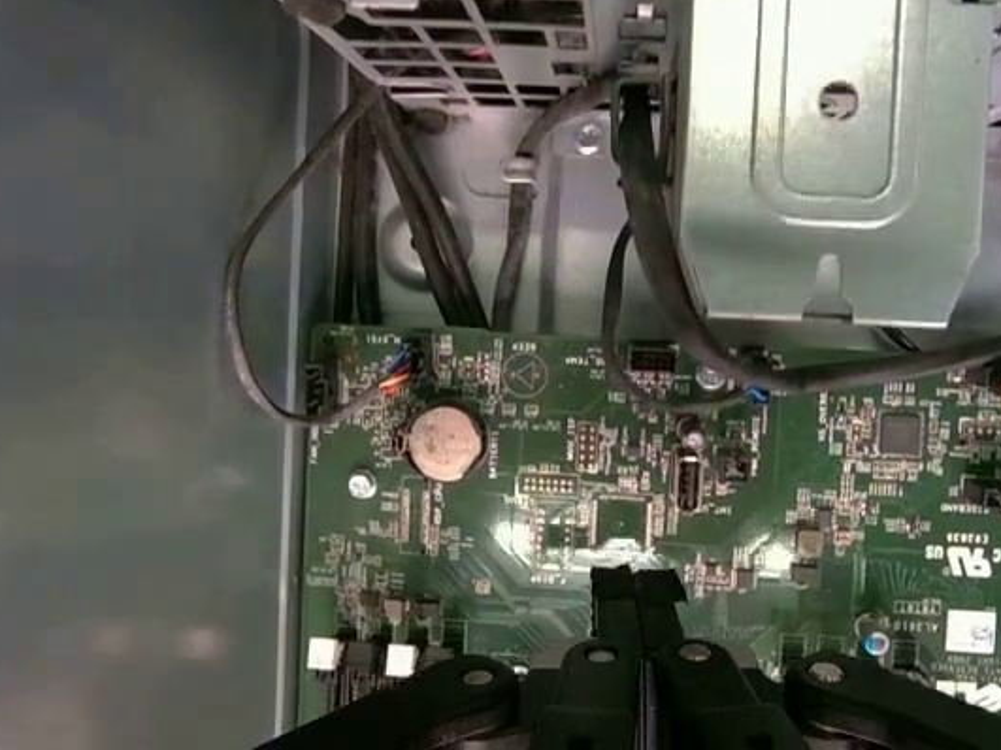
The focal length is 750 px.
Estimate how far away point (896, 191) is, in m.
0.119
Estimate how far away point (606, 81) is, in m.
0.169
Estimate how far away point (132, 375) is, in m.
0.135
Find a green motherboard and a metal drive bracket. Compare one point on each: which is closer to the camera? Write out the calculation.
Green motherboard: pixel (830, 519), depth ≈ 20.1 cm
Metal drive bracket: pixel (830, 108), depth ≈ 12.0 cm
Comparison: 12.0 < 20.1
Closer: metal drive bracket
